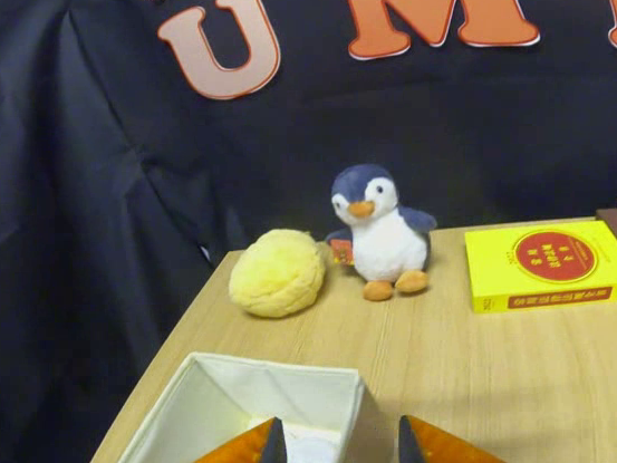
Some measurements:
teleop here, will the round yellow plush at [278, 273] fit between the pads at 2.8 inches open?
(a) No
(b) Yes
a

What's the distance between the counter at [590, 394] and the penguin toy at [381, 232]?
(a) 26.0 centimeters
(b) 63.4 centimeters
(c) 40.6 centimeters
c

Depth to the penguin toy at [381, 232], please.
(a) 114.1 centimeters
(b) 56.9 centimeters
b

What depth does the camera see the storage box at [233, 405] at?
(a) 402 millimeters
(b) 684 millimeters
a

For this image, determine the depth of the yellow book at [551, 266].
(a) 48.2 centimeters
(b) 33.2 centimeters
a

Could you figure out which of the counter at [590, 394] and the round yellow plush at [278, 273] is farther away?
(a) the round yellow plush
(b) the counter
a

